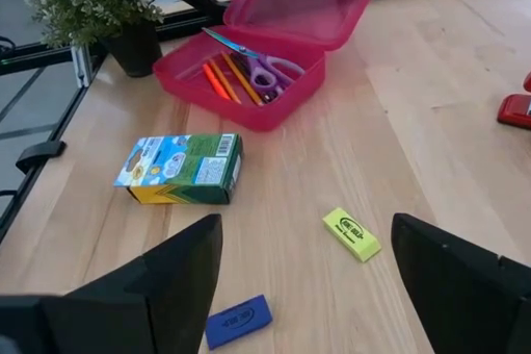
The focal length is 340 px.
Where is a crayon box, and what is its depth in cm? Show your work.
Position in the image: (179, 167)
Endpoints: (122, 169), (239, 169)
Apparent size = 239 − 122 = 117 px
True size ≈ 12.2 cm
Depth = focal length × true size ÷ apparent size = 340 × 12.2 ÷ 117 = 35.5 cm
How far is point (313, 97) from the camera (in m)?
0.417
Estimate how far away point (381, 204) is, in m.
0.293
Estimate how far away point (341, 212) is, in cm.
28.8
